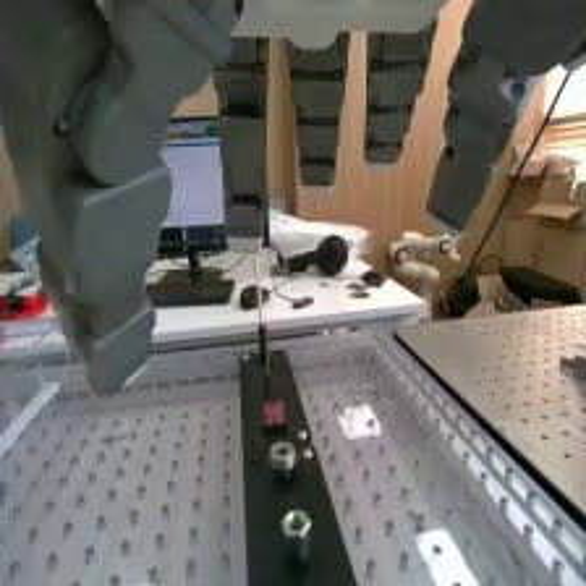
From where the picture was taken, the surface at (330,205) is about 2.735 m away.
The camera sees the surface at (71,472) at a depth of 0.334 m.
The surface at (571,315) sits 0.638 m from the camera.
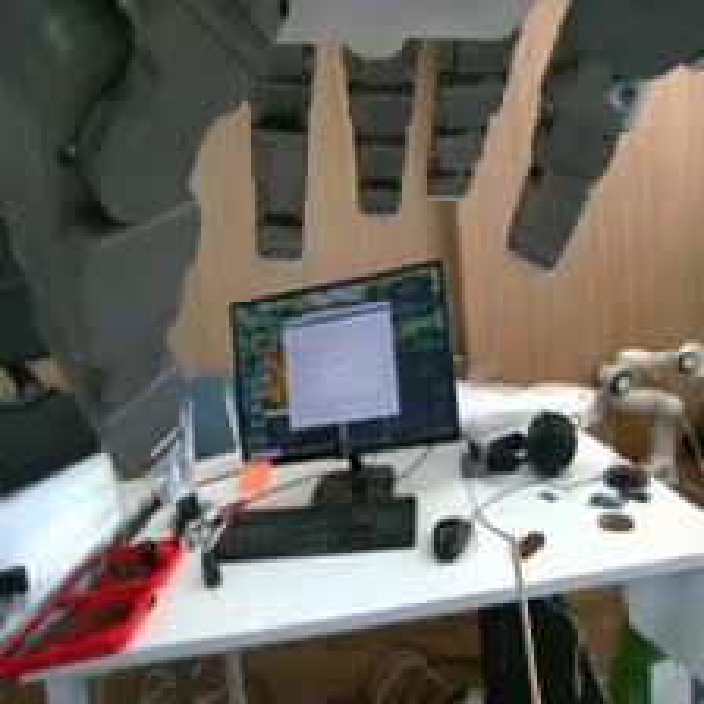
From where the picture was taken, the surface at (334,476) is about 1.151 m away.
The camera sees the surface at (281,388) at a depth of 1.083 m.
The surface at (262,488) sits 1.059 m from the camera.
